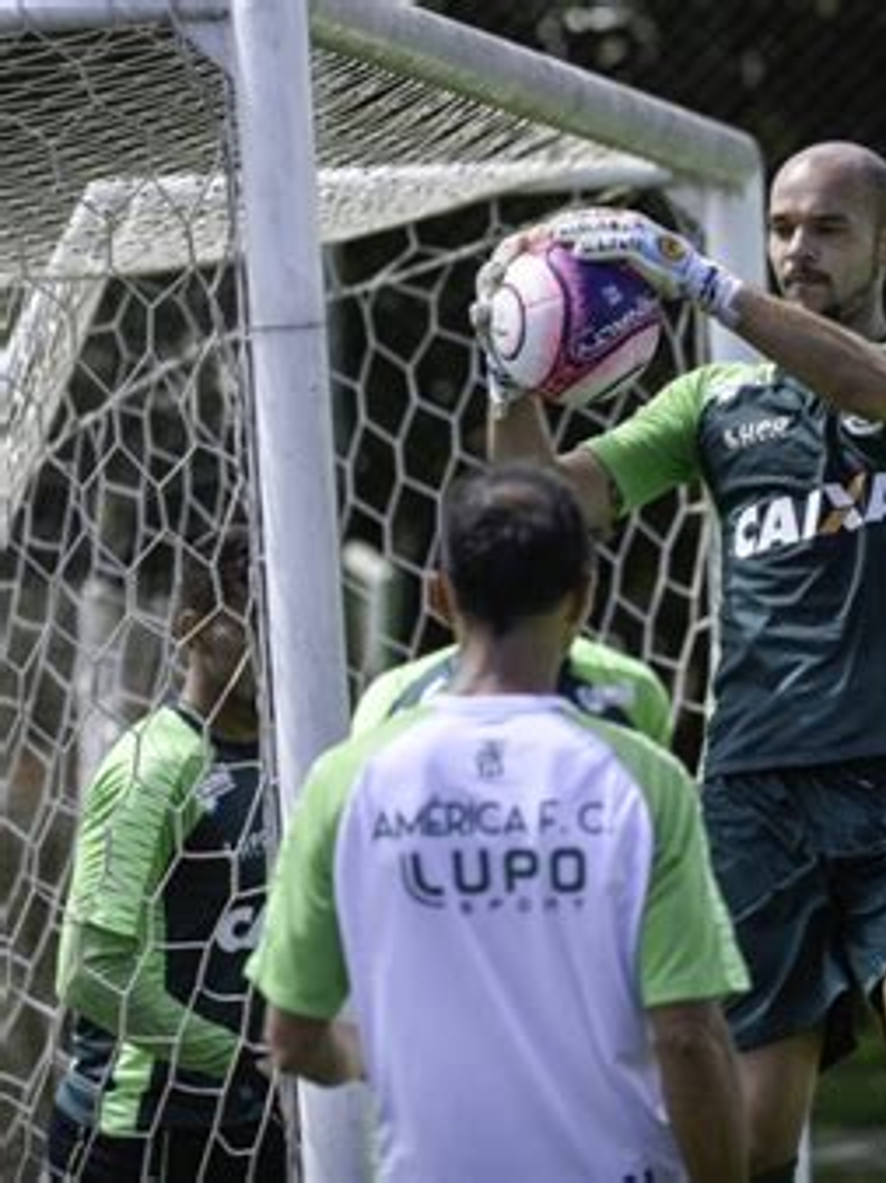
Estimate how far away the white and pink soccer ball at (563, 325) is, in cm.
1050.0
